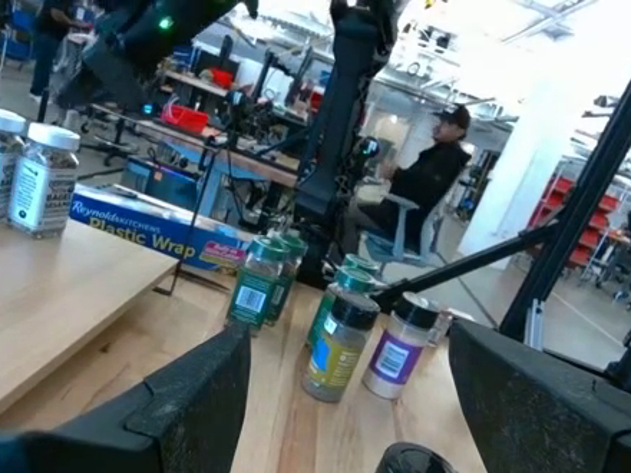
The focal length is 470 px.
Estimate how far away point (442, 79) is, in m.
4.53
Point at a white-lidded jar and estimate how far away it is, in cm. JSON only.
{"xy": [49, 164], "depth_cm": 43.2}
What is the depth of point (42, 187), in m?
0.44
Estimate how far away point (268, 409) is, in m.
0.41
